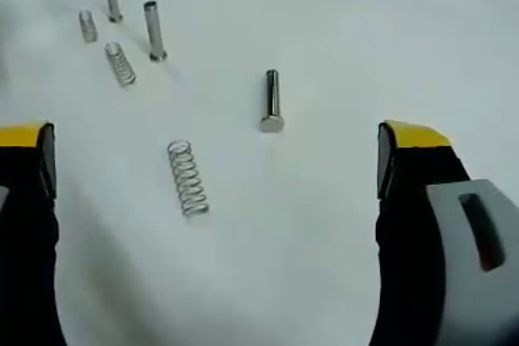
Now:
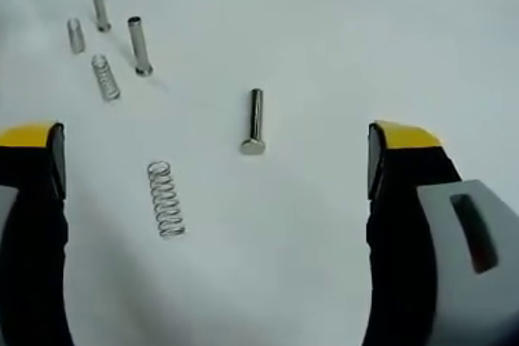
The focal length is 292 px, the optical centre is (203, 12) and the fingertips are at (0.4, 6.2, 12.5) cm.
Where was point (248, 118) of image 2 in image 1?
[265, 97]
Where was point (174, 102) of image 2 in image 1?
[189, 87]
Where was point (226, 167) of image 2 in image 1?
[246, 145]
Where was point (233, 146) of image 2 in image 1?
[252, 124]
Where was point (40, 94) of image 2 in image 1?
[52, 83]
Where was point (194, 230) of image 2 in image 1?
[216, 210]
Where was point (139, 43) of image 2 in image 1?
[155, 28]
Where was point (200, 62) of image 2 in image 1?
[213, 48]
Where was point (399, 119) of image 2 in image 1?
[407, 117]
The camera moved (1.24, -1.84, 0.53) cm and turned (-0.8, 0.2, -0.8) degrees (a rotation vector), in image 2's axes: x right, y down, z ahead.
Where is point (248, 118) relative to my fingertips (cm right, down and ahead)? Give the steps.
Same point in image 1: (265, 97)
Lens distortion: too large to triangulate
Depth by eye: about 23.3 cm
Right of the camera: about 3.7 cm
Down from the camera: about 9.0 cm
From the fingertips = (right, down, depth) - fingertips = (3.7, 9.0, 23.3) - (0.4, 6.2, 12.5) = (3.3, 2.8, 10.8) cm
Is that point where the fingertips would close? no
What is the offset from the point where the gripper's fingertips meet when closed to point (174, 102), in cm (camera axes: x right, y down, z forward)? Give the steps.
Same point in image 1: (189, 87)
Lens distortion: too large to triangulate
Depth by eye: about 25.2 cm
Right of the camera: about -2.7 cm
Down from the camera: about 8.1 cm
From the fingertips = (right, down, depth) - fingertips = (-2.7, 8.1, 25.2) - (0.4, 6.2, 12.5) = (-3.1, 1.9, 12.7) cm
Is that point where the fingertips would close? no
